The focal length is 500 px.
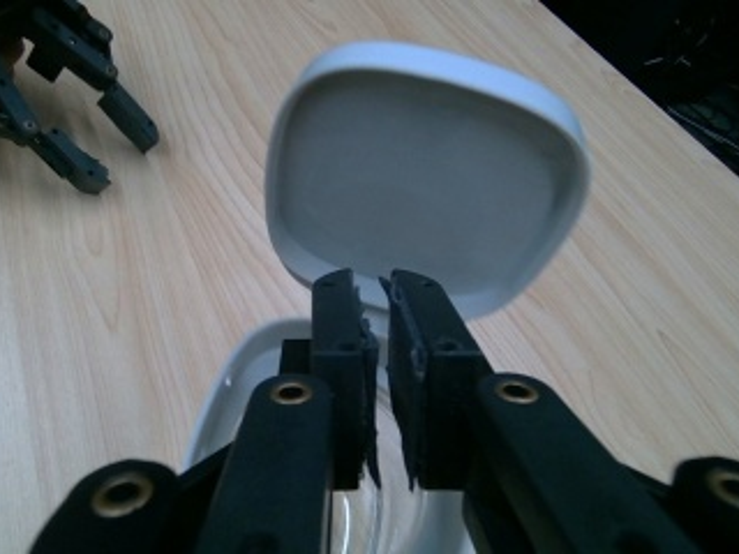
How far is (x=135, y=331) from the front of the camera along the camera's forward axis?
0.807 feet

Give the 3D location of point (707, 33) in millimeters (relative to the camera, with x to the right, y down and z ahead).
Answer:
(1023, -741, 1603)

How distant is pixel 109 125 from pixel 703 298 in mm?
407

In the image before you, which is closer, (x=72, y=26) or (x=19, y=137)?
(x=19, y=137)

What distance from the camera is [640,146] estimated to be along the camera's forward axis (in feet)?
1.402

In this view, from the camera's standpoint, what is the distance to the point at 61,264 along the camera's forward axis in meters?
0.257

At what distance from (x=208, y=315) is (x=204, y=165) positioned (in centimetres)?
11.1

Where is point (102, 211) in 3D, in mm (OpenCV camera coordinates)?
(-156, -39, 281)

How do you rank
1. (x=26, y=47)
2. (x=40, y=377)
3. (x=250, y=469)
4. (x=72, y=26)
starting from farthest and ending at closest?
1. (x=26, y=47)
2. (x=72, y=26)
3. (x=40, y=377)
4. (x=250, y=469)

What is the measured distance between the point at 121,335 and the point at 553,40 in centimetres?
47.1

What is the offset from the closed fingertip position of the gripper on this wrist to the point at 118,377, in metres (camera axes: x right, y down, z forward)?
(-0.120, 0.042, 0.119)

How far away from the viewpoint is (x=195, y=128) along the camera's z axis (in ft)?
1.095

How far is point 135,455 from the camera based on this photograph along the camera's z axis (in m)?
0.214

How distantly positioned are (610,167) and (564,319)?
16.1cm

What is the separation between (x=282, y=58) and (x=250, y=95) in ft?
0.180

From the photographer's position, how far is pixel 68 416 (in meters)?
0.216

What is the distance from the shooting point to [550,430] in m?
0.063

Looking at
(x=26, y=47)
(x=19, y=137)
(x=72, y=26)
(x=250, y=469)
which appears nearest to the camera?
(x=250, y=469)

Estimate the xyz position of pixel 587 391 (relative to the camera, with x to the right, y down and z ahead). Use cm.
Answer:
(11.9, 6.3, 28.5)

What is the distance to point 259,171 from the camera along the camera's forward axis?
0.325 metres

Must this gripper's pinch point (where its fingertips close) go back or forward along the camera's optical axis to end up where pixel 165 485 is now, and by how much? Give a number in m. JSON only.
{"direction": "back", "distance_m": 0.057}

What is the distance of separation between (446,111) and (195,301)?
0.207 m

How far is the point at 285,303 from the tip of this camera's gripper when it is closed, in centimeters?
16.8

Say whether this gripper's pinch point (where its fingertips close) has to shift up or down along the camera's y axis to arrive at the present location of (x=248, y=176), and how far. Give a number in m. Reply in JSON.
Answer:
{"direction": "up", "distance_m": 0.071}

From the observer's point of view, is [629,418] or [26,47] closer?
[629,418]

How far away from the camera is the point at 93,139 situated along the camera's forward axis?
31.0cm
